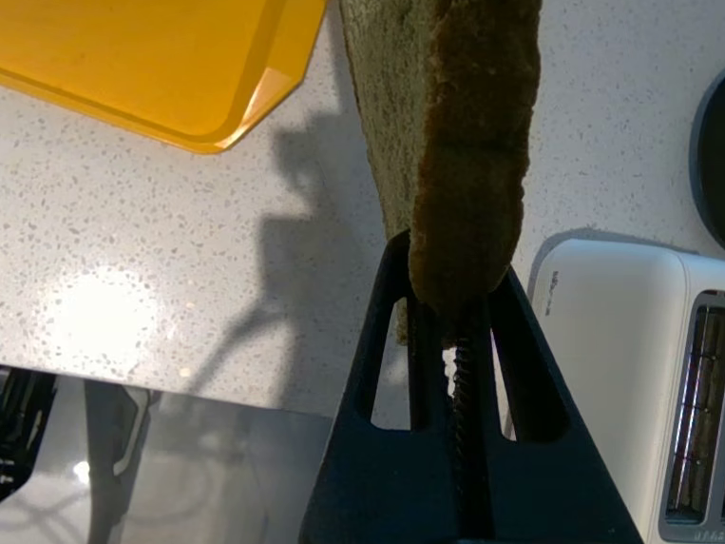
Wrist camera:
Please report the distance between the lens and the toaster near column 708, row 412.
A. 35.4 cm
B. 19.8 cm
A

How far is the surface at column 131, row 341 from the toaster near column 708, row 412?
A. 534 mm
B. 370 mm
B

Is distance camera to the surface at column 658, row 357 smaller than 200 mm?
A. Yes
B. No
B

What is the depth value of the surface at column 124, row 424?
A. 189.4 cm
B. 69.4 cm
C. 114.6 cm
C

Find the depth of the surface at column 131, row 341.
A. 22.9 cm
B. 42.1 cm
B

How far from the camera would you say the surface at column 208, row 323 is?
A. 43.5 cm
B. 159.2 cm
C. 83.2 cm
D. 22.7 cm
A

